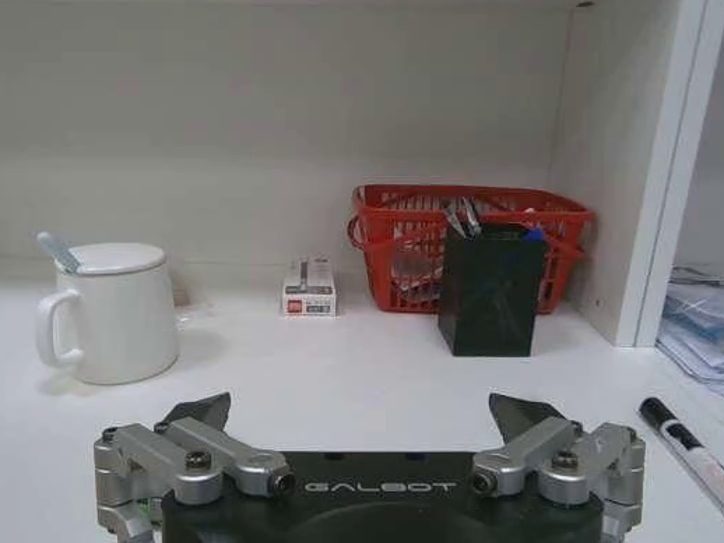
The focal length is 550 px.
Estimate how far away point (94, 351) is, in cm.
41.8
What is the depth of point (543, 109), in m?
0.68
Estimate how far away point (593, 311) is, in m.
0.56
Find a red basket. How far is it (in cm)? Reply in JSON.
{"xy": [414, 236], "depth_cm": 54.1}
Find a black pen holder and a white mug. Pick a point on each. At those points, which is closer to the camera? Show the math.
Black pen holder: at (496, 289), depth ≈ 47.2 cm
White mug: at (113, 313), depth ≈ 41.3 cm
Comparison: 41.3 < 47.2
Answer: white mug
